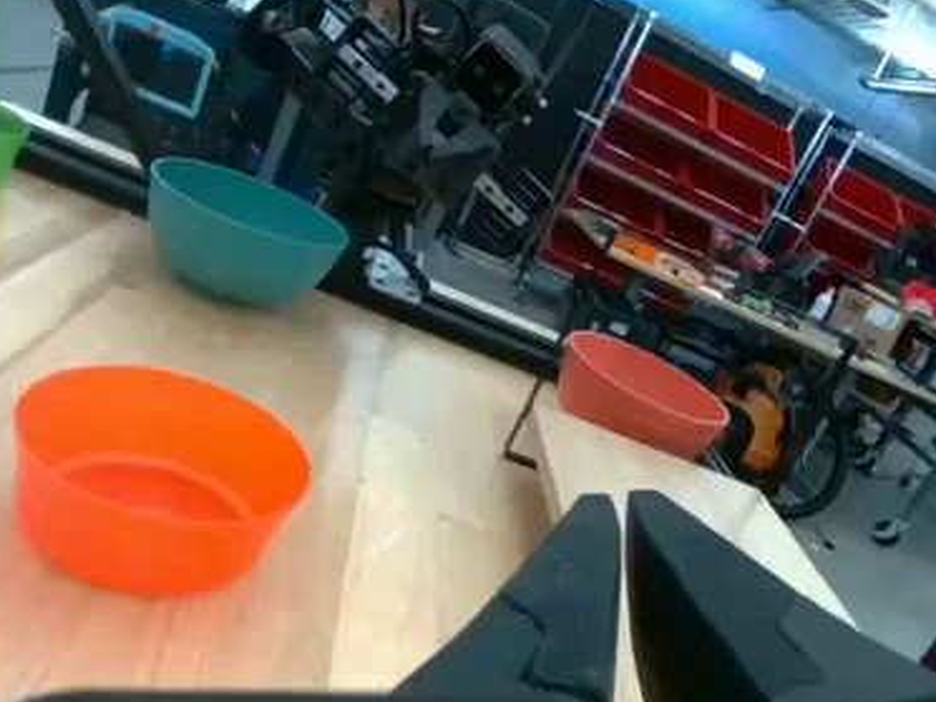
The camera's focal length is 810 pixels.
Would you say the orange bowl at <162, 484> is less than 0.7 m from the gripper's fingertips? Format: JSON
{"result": true}

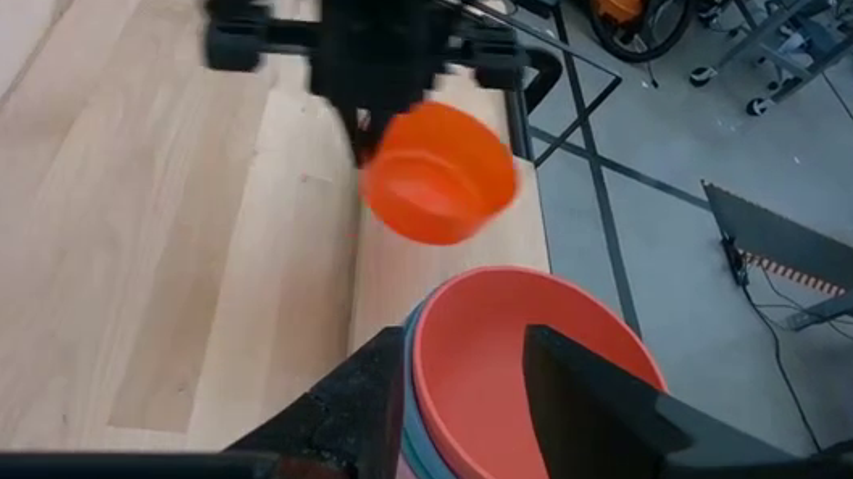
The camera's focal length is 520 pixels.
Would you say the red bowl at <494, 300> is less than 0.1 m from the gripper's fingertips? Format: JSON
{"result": false}

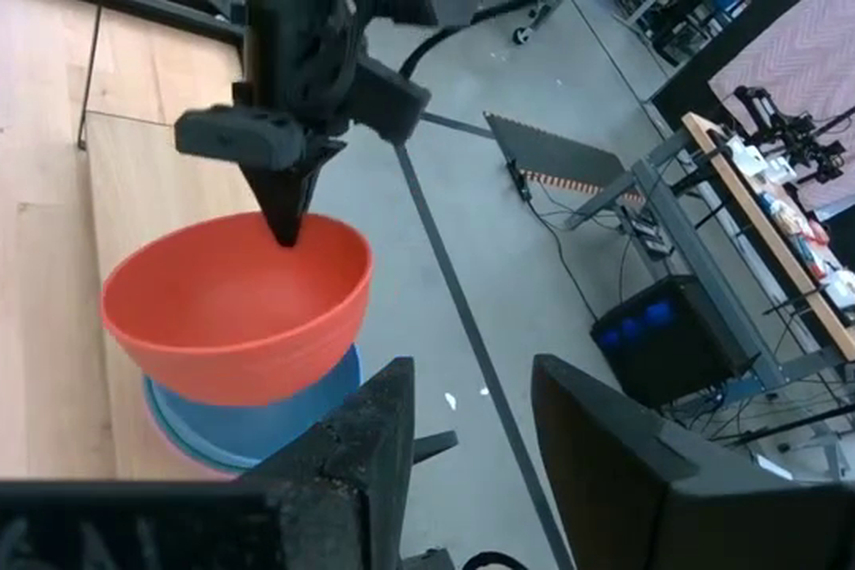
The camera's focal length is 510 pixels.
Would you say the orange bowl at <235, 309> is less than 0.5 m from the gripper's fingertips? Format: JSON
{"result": true}

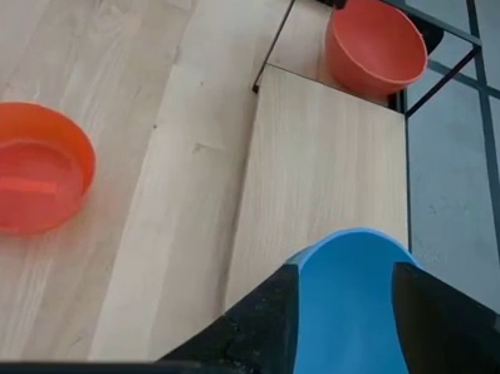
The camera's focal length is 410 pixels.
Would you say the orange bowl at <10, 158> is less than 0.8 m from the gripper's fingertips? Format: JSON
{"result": true}

